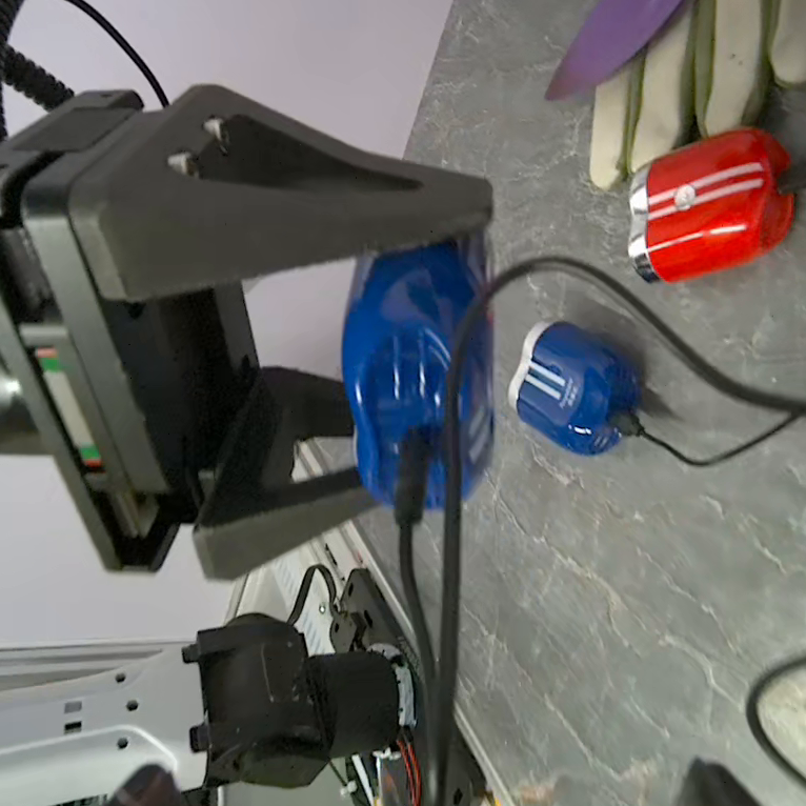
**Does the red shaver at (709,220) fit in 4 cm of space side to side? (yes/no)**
No.

